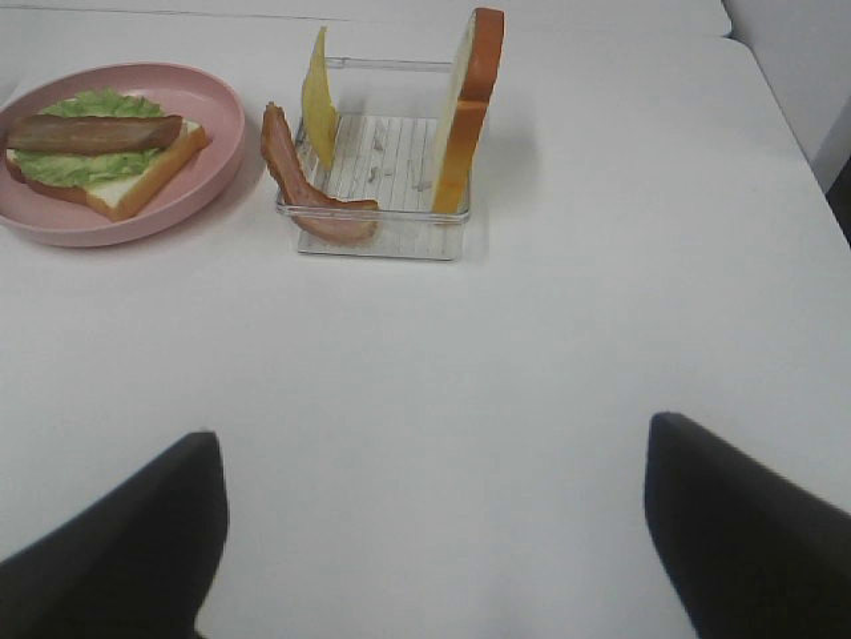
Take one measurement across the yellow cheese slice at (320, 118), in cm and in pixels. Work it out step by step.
Physical size ≈ 8.5 cm
Endpoints: (311, 55), (328, 167)
Apparent size = √((328 - 311)² + (167 - 55)²) = 113 px
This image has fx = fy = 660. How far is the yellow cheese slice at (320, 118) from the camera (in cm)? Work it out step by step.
Depth = focal length × physical size / apparent size = 660 × 8.5 / 113 = 49.6 cm
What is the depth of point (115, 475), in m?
0.37
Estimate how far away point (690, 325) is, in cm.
44.6
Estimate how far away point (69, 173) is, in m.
0.50
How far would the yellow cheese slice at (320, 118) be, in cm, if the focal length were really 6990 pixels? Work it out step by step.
Depth = focal length × physical size / apparent size = 6990 × 8.5 / 113 = 525.8 cm
